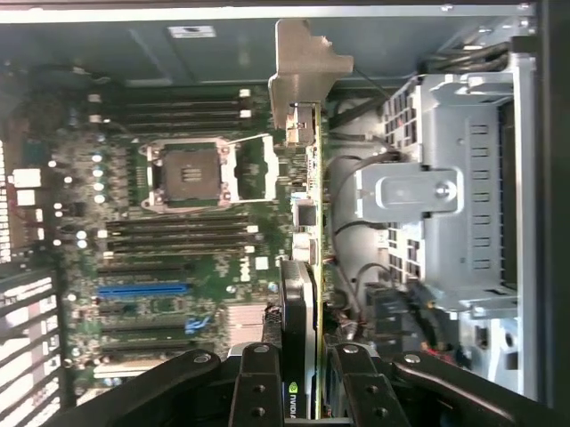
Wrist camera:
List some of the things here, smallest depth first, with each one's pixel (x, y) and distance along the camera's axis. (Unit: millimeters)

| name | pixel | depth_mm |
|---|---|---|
| black cable | [419, 296] | 283 |
| green computer motherboard | [171, 232] | 360 |
| black cable | [338, 120] | 379 |
| black cable | [335, 135] | 381 |

